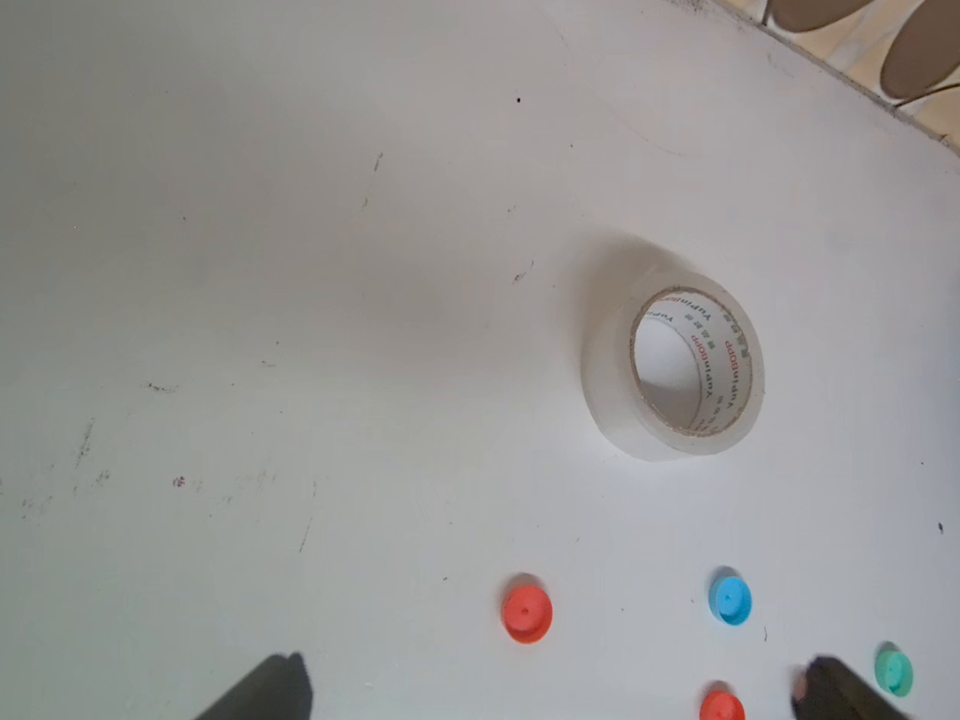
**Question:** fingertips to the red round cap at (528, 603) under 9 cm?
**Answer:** no

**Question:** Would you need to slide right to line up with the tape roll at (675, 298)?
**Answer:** yes

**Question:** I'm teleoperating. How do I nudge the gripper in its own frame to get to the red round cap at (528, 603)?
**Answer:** 1.4 cm left / 12.5 cm down / 13.1 cm forward

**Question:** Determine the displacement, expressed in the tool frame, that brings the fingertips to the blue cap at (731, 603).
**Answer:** 10.8 cm right / 15.9 cm down / 16.2 cm forward

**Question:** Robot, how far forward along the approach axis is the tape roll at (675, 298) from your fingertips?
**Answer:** 22.9 cm

